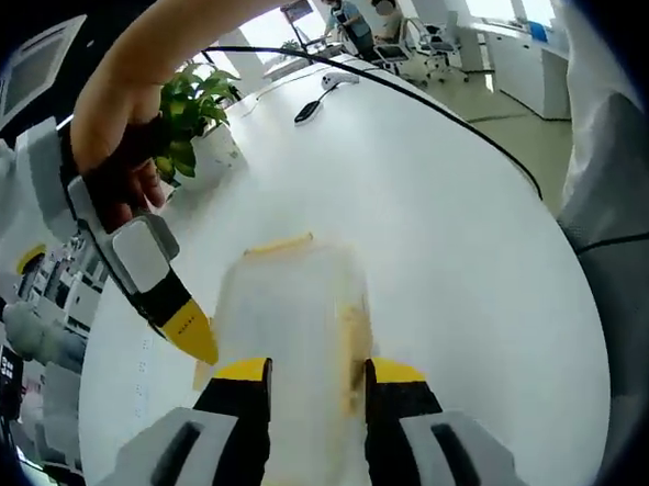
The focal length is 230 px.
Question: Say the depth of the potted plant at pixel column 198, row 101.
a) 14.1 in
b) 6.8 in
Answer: a

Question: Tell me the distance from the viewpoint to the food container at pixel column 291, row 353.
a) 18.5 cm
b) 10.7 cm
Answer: a

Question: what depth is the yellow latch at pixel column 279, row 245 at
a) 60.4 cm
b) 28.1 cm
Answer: b

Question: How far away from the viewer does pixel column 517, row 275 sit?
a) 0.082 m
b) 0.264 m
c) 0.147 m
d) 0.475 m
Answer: c

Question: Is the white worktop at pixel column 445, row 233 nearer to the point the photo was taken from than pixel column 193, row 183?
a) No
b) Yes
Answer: b

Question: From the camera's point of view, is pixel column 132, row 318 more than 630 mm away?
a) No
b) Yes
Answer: a

